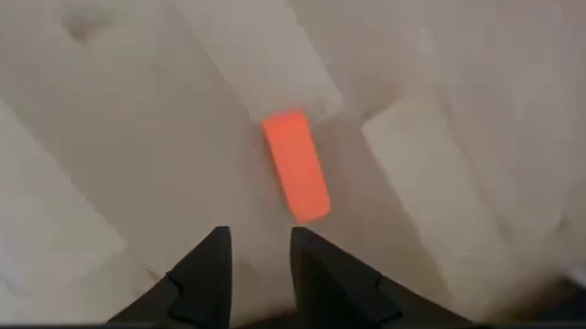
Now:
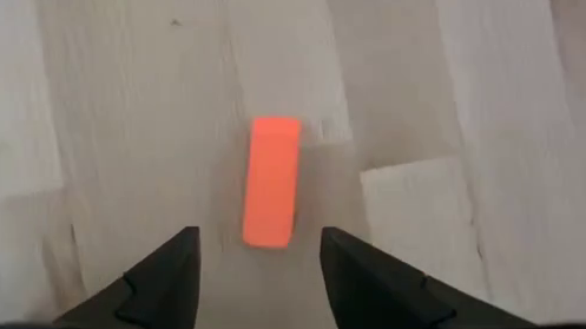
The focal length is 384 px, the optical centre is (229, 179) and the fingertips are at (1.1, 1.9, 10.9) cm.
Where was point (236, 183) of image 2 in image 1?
[269, 177]
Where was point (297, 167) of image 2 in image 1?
[314, 147]
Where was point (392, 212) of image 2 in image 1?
[393, 147]
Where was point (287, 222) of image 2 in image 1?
[324, 192]
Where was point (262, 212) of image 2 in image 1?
[301, 195]
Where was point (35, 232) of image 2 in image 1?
[122, 289]
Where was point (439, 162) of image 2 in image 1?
[417, 95]
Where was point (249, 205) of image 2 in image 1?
[291, 194]
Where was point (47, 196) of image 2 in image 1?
[116, 259]
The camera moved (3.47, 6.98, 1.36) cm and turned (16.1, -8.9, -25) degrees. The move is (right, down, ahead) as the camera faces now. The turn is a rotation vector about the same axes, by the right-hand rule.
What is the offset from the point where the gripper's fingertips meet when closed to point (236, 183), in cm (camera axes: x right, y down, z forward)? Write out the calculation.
Match in image 1: (269, 177)
Lens distortion: small
Corrected for the turn = (269, 177) rotated by (-16.1, 8.9, 25) degrees = (305, 318)
Parallax in y = 318 − 183 = 135 px
Pixels from centre = 318 − 179 = 139 px
Depth = (focal length × move down − pixels from centre × move ahead) ÷ parallax = (384 × 6.98 − 139 × 1.36) ÷ 135 = (2680.32 − 189.04) ÷ 135 = 2491.28 ÷ 135 = 18.5 cm
Right of the camera = (x − centre x) × depth ÷ focal length = (236 − 229) × 18.5 ÷ 384 = 0.3 cm
Down from the camera = (y − centre y) × depth ÷ focal length = (183 − 179) × 18.5 ÷ 384 = 0.2 cm
From the fingertips = (right, down, depth) − fingertips = (0.3, 0.2, 18.5) − (1.1, 1.9, 10.9) = (-0.8, -1.7, 7.6) cm
Between the fingers? no
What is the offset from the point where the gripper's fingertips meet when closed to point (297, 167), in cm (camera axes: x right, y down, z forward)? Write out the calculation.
Match in image 1: (314, 147)
Lens distortion: small
Corrected for the turn = (314, 147) rotated by (-16.1, 8.9, 25) degrees = (363, 310)
Parallax in y = 310 − 167 = 143 px
Pixels from centre = 310 − 179 = 131 px
Depth = (focal length × move down − pixels from centre × move ahead) ÷ parallax = (384 × 6.98 − 131 × 1.36) ÷ 143 = (2680.32 − 178.16) ÷ 143 = 2502.16 ÷ 143 = 17.5 cm
Right of the camera = (x − centre x) × depth ÷ focal length = (297 − 229) × 17.5 ÷ 384 = 3.1 cm
Down from the camera = (y − centre y) × depth ÷ focal length = (167 − 179) × 17.5 ÷ 384 = -0.5 cm
From the fingertips = (right, down, depth) − fingertips = (3.1, -0.5, 17.5) − (1.1, 1.9, 10.9) = (2.0, -2.4, 6.6) cm
Between the fingers? no
